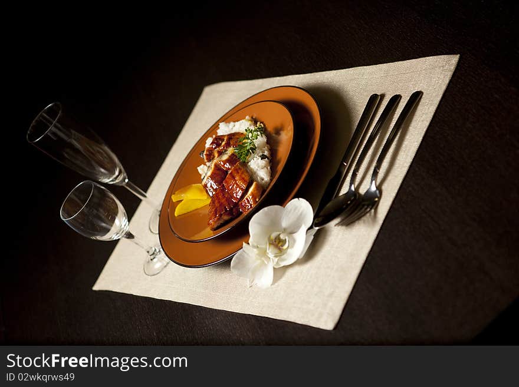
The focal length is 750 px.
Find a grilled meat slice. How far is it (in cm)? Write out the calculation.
Pixel: (222, 208)
Edge pixels: (215, 229), (224, 186)
Size in pixels = √((224 − 215)² + (229 − 186)²) = 44 px
True size ≈ 5.5 cm
Distance = focal length × true size / size in pixels = 750 × 5.5 / 44 = 93.8 cm
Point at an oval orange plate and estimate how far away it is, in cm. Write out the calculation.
Pixel: (275, 195)
Edge pixels: (183, 264), (316, 103)
Size in pixels = √((316 − 183)² + (264 − 103)²) = 209 px
True size ≈ 26.5 cm
Distance = focal length × true size / size in pixels = 750 × 26.5 / 209 = 95.1 cm
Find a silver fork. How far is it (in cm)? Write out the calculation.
Pixel: (373, 189)
Edge pixels: (349, 224), (419, 91)
Size in pixels = √((419 − 349)² + (224 − 91)²) = 150 px
True size ≈ 17.0 cm
Distance = focal length × true size / size in pixels = 750 × 17.0 / 150 = 85.0 cm
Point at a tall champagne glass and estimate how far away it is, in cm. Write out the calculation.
Pixel: (82, 151)
Edge pixels: (36, 116), (159, 211)
Size in pixels = √((159 − 36)² + (211 − 116)²) = 155 px
True size ≈ 21.4 cm
Distance = focal length × true size / size in pixels = 750 × 21.4 / 155 = 103.5 cm
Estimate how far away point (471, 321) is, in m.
0.716
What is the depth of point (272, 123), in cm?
99.8
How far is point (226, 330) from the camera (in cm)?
90.1
